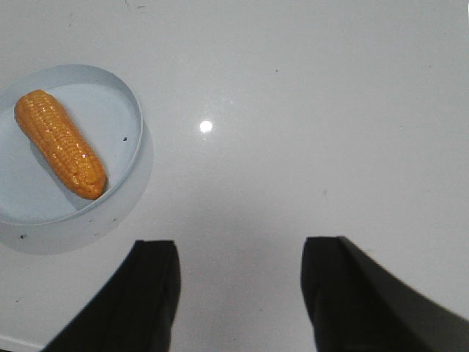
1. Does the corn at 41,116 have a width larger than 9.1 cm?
No.
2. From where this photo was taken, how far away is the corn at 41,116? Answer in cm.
34.6 cm.
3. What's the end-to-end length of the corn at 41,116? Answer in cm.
12.7 cm.
